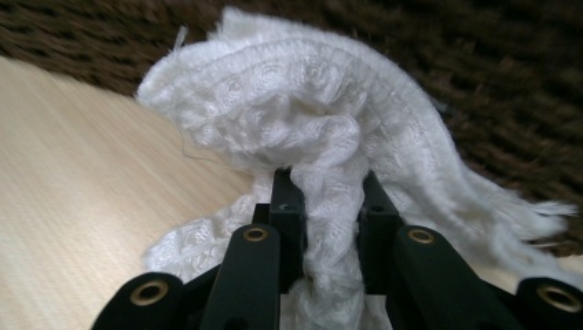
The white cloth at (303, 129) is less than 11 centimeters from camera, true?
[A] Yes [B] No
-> [A]
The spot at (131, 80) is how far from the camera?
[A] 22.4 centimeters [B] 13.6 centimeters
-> [B]
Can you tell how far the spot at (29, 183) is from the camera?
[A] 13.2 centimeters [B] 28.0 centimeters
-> [A]
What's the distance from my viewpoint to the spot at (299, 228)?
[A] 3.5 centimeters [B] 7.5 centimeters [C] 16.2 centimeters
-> [B]
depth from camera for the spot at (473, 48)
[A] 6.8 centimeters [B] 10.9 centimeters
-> [A]
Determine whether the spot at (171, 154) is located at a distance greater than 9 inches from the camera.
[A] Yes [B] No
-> [B]
